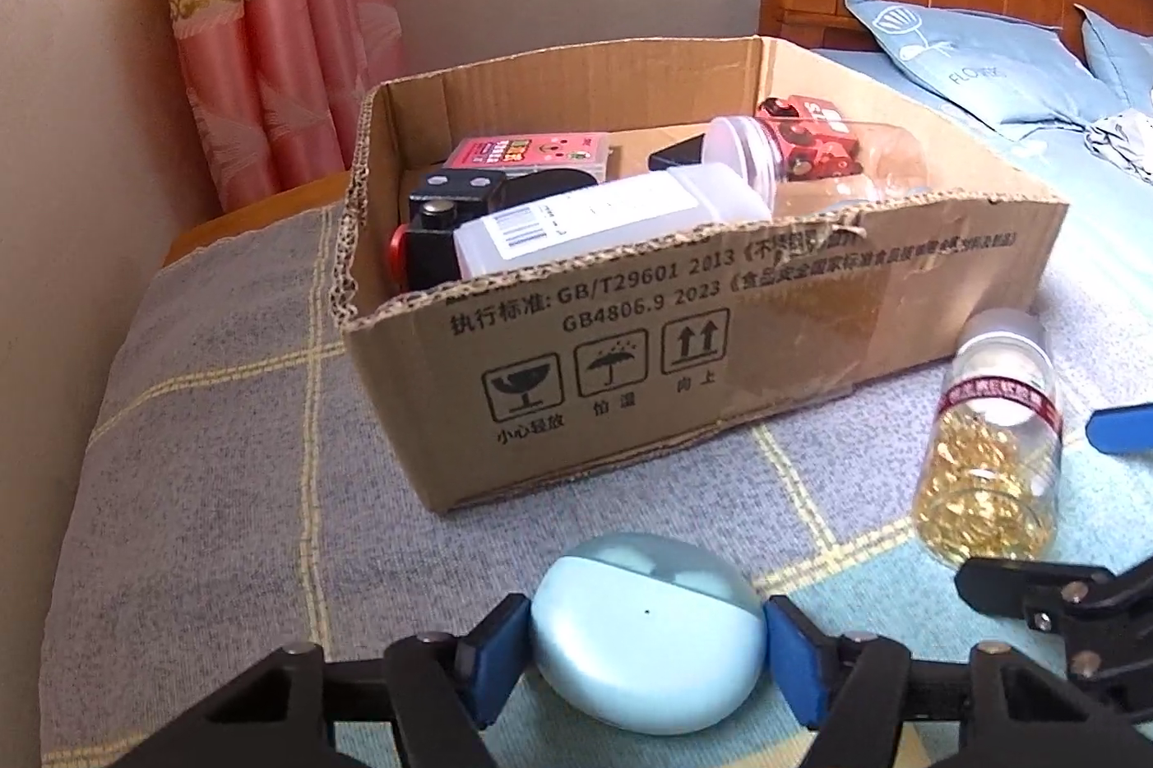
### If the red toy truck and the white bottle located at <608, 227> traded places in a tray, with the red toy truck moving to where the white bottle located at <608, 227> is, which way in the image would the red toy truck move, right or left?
left

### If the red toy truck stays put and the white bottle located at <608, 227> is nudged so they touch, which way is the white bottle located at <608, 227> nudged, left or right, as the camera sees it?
right

